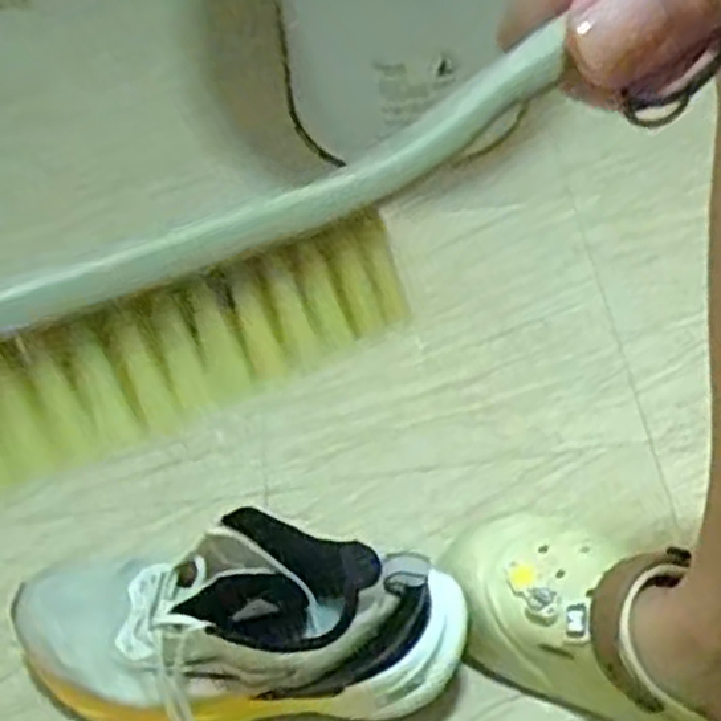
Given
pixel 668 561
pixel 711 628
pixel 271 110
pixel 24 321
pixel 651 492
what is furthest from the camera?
pixel 271 110

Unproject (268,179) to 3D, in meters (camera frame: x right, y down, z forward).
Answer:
(-0.095, -0.186, 1.075)

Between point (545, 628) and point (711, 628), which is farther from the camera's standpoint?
point (545, 628)

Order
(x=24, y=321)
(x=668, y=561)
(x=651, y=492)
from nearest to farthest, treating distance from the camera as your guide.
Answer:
(x=24, y=321) < (x=668, y=561) < (x=651, y=492)

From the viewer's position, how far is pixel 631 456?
0.745m

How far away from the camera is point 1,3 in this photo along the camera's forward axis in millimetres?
1340

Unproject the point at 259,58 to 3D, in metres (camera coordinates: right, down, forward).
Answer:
(-0.111, -0.332, 1.157)

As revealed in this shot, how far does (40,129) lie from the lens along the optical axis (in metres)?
1.128

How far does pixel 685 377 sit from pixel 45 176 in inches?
27.29

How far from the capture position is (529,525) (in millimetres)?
635

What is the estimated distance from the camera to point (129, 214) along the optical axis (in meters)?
1.007

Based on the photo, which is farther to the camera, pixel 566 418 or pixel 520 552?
pixel 566 418

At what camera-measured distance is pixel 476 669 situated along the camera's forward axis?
632 millimetres

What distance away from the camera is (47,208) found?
107.8 centimetres

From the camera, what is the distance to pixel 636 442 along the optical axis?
754 mm

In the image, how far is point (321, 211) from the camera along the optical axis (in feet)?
0.501

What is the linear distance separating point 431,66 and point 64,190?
0.417 meters

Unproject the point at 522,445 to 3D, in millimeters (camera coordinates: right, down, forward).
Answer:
(123, 65, 752)

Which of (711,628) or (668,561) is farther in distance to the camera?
(668,561)

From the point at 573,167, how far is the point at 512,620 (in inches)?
20.01

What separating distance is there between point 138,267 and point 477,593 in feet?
1.639

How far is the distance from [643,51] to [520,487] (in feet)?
1.875

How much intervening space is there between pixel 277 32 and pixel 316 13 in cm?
4.8
